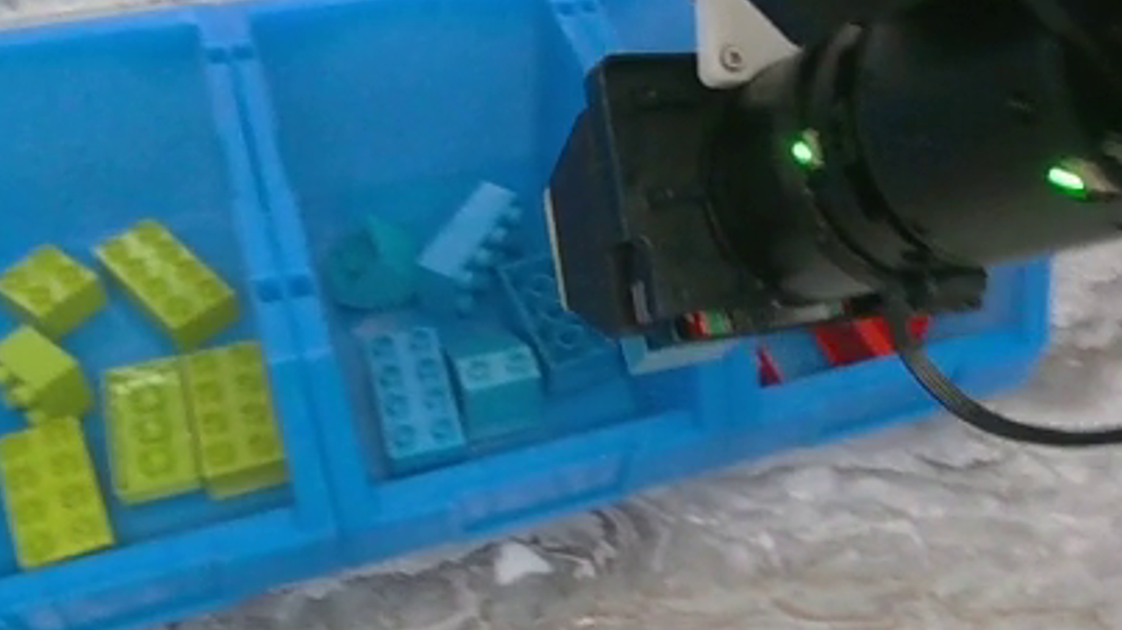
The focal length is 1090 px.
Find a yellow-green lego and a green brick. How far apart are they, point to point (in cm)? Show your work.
Yellow-green lego: at (193, 306), depth ~ 47.8 cm
Green brick: at (51, 292), depth ~ 47.3 cm
Gap across the image ~ 6.1 cm
Depth gap = 47.8 - 47.3 = 0.5 cm
Distance = sqrt(gap across the image**2 + depth gap**2) = sqrt(6.1**2 + 0.5**2) = 6.1 cm
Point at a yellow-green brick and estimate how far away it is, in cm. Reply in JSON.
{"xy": [151, 445], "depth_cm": 44.1}
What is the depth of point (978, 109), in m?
0.173
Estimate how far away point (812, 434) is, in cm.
45.6
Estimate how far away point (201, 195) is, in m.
0.524
